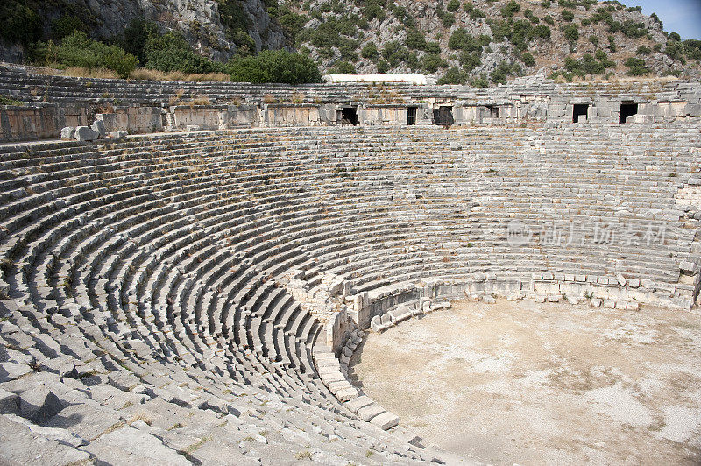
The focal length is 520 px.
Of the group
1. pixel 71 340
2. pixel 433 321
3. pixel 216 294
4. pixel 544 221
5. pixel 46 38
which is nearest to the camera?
pixel 71 340

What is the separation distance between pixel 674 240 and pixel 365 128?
10.8 metres

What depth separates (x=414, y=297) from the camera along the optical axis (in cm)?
1388

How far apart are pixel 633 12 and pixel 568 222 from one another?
44595 mm

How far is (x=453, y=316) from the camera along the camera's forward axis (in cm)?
1340

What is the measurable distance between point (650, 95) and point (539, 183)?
673 centimetres

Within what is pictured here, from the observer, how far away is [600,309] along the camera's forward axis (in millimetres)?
13836

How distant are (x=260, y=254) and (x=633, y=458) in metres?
8.59

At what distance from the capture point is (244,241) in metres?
12.7

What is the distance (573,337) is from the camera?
1209cm

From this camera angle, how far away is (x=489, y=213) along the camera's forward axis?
53.8ft

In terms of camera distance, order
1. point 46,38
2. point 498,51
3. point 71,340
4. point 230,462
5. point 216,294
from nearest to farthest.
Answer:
1. point 230,462
2. point 71,340
3. point 216,294
4. point 46,38
5. point 498,51

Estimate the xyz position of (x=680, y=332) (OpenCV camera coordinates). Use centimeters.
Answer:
(790, 238, 1239)

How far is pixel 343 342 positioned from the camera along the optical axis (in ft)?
38.5

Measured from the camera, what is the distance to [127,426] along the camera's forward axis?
4172 millimetres

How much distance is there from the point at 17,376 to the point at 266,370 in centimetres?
424

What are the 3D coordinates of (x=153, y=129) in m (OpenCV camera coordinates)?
(-6.46, -3.41, 16.98)

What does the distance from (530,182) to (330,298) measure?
8.80 metres

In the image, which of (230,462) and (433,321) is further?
(433,321)

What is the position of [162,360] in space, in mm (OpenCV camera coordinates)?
(-2417, 1640, 6656)

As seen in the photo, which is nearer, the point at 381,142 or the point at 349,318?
the point at 349,318

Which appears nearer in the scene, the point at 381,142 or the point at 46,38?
the point at 381,142

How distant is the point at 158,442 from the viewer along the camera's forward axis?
3.91 metres
